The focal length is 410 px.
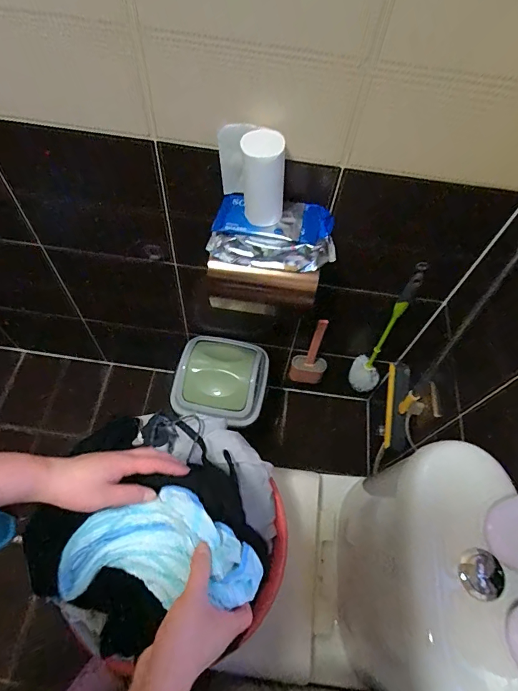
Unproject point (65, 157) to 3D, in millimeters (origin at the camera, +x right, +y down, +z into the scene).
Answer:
(-347, -336, 739)

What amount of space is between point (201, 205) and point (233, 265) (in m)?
0.17

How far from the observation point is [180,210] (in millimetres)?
828

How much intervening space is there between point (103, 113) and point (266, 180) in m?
0.38

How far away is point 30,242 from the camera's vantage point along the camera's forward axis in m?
0.93

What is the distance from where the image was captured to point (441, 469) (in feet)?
1.89

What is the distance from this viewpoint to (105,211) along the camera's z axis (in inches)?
33.38

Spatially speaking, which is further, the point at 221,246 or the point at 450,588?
the point at 221,246

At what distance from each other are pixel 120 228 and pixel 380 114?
1.836 ft

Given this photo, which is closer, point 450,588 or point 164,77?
point 450,588

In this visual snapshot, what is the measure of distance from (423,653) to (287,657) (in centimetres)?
24.7

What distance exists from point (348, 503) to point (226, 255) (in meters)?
0.54

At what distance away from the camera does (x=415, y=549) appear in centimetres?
59.1

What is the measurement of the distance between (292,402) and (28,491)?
1080 millimetres

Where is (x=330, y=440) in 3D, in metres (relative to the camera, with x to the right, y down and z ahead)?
(0.244, 0.323, 1.409)

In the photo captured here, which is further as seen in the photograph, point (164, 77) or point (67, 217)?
point (67, 217)

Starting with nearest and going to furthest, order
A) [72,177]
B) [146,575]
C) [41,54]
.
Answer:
[146,575] → [41,54] → [72,177]

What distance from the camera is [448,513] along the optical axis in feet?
1.86

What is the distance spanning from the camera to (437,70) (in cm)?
54.8

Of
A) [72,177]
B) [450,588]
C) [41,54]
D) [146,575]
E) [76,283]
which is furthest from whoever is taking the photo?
[76,283]

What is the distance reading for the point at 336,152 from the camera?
63.8cm

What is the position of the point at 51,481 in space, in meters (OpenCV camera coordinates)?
(-0.206, 0.135, 0.410)

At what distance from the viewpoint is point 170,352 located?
4.509ft
